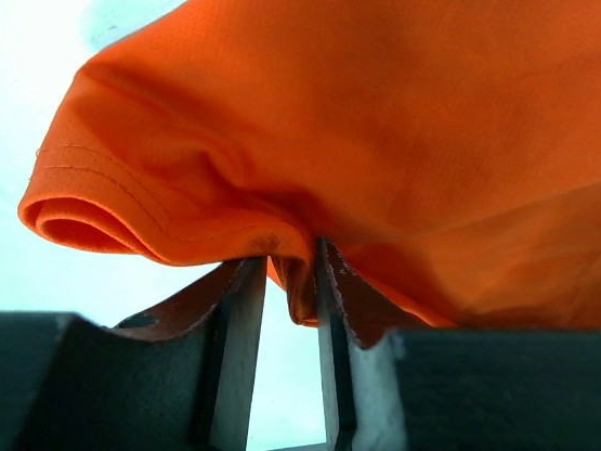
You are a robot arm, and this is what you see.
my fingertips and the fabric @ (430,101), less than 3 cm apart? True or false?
False

